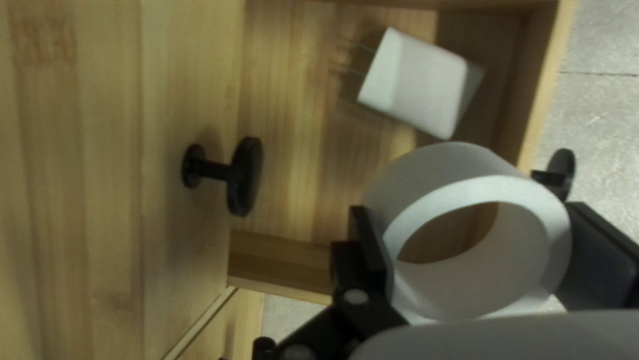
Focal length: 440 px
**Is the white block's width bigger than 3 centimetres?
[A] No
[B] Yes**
B

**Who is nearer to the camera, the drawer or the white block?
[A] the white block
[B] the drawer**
B

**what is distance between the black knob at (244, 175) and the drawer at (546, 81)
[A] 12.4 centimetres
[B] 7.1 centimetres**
A

